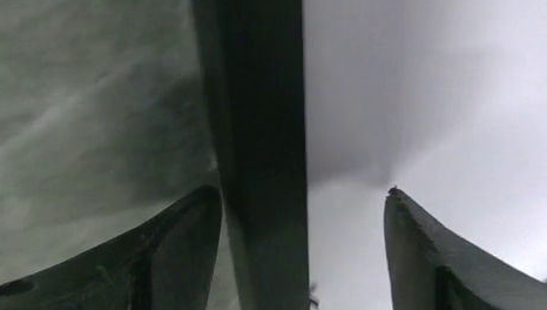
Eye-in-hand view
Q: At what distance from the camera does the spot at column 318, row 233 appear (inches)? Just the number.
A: 6.6
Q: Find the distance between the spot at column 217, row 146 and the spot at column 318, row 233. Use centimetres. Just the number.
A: 5.0
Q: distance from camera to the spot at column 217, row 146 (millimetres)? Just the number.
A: 141
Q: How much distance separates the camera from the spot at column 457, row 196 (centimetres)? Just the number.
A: 18.8
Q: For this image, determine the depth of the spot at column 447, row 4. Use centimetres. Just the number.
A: 13.6
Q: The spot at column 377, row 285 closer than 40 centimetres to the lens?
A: Yes
